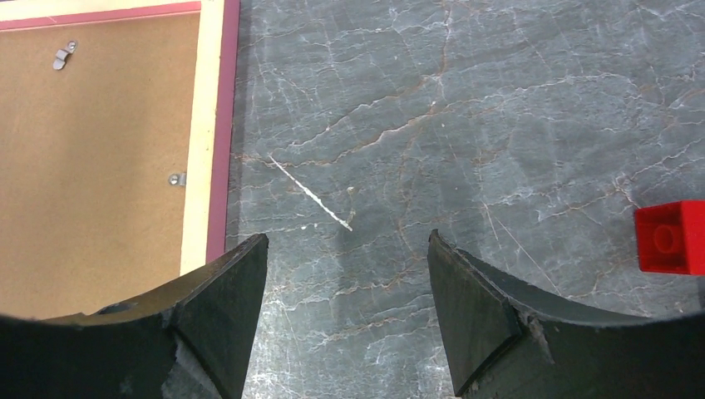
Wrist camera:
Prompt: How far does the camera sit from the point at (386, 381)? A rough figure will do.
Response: 19 centimetres

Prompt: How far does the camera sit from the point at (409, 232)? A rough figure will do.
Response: 20 centimetres

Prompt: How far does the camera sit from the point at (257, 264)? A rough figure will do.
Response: 13 centimetres

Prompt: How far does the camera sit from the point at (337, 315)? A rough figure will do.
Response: 20 centimetres

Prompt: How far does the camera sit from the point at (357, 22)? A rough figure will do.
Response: 22 centimetres

